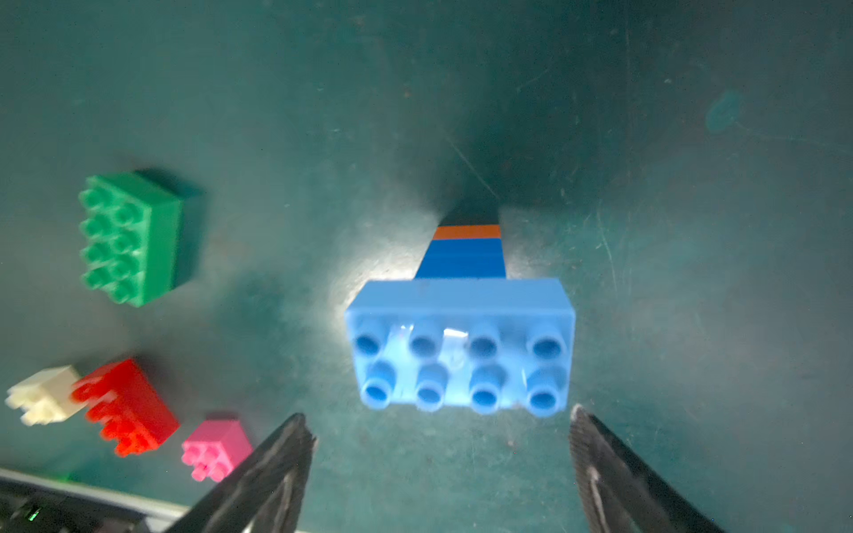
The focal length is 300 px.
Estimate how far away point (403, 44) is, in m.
0.13
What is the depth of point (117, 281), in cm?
17.7
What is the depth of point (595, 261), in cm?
15.2
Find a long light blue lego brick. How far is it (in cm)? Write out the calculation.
Pixel: (469, 343)
Edges: (352, 347), (571, 347)
Span in pixels = 571 - 352 = 219 px
Real span ≈ 6.1 cm
Depth = focal length * real span / span in pixels = 300 * 6.1 / 219 = 8.4 cm
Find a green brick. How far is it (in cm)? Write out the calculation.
Pixel: (131, 226)
Edges: (119, 303), (134, 173)
Span in pixels = sqrt((134 - 119)^2 + (303 - 173)^2) = 131 px
Real span ≈ 7.2 cm
Depth = focal length * real span / span in pixels = 300 * 7.2 / 131 = 16.5 cm
